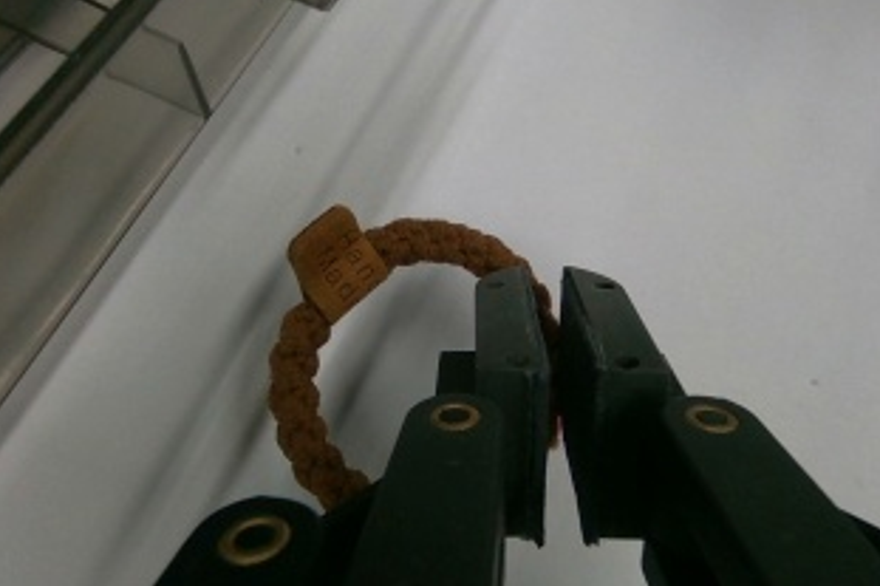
| the small brown tag at [338, 261] width across | 0.5 inches |
